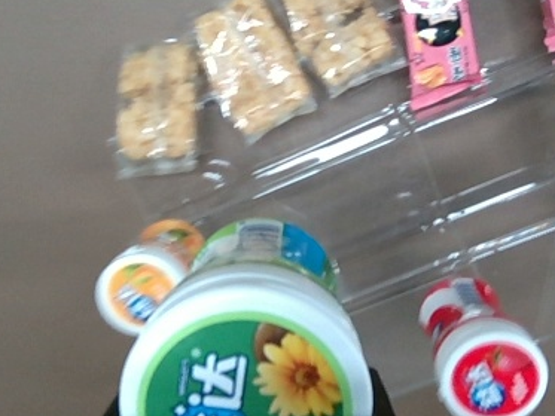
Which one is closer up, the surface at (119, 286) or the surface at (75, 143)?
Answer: surface at (119, 286)
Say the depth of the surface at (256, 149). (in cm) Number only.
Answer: 50.5
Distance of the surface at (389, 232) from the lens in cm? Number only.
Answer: 51.6
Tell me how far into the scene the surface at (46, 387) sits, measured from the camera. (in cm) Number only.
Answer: 58.1
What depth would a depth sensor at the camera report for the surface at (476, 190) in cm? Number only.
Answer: 50.1
